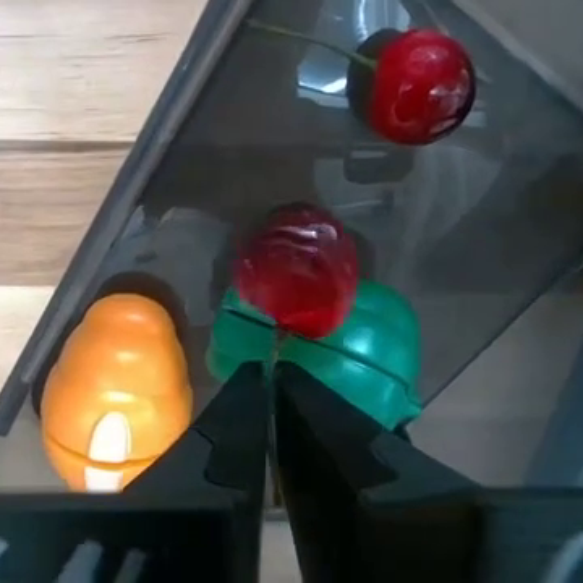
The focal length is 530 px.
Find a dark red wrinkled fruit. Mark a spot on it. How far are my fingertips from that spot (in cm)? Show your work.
Where the fingertips would meet: pixel (275, 381), depth ≈ 10.9 cm
Dark red wrinkled fruit: pixel (298, 259), depth ≈ 11.3 cm
Ahead = object depth - fingertip depth = 11.3 - 10.9 = 0.4 cm
Right of the fingertips ≈ 0.5 cm
Down from the fingertips ≈ -2.5 cm
Total distance = sqrt(ahead^2 + right^2 + down^2) = sqrt(0.4^2 + 0.5^2 + (-2.5)^2) = 2.6 cm
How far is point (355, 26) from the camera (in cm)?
12.7
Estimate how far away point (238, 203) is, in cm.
14.8
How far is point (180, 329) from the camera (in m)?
0.169
